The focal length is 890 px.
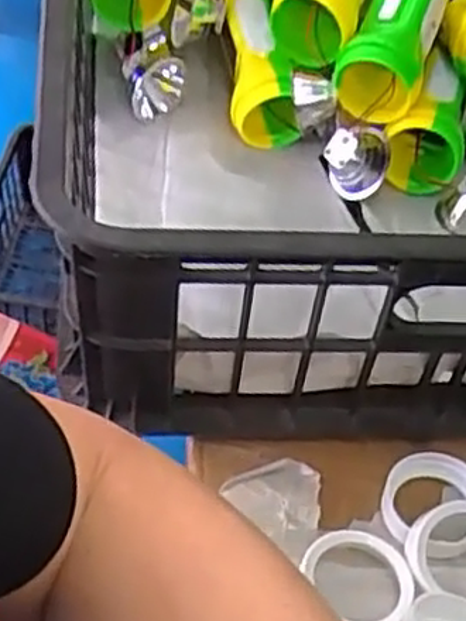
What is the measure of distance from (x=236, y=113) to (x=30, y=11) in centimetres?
103.2

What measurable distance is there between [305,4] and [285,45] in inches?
1.24

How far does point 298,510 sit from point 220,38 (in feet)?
0.955

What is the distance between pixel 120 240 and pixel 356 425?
0.171 meters

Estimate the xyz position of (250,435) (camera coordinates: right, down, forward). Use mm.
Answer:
(9, 63, 447)

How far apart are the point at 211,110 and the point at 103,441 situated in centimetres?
31.1

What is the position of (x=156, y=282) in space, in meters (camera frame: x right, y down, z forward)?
(-0.031, -0.010, 0.366)

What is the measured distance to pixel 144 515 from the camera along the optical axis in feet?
0.934

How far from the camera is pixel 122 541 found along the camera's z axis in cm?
28.0

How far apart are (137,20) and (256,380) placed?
0.762 ft

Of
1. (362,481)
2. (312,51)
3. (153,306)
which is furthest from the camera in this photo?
(312,51)

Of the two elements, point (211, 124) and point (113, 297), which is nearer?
point (113, 297)

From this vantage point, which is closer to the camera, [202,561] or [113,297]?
[202,561]

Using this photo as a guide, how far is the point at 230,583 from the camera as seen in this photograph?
26.9cm

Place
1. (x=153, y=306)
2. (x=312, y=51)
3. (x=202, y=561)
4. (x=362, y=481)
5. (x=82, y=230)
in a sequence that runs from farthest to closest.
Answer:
1. (x=312, y=51)
2. (x=362, y=481)
3. (x=153, y=306)
4. (x=82, y=230)
5. (x=202, y=561)

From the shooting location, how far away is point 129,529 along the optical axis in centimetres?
28.2

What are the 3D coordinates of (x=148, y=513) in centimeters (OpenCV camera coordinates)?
(-2.8, 6.6, 28.6)

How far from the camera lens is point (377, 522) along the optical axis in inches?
16.66

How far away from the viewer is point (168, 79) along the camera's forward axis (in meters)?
0.552

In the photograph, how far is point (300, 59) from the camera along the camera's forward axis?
21.31 inches

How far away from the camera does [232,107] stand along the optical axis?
1.797ft

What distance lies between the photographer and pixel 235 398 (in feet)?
1.489

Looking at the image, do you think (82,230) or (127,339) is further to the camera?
(127,339)
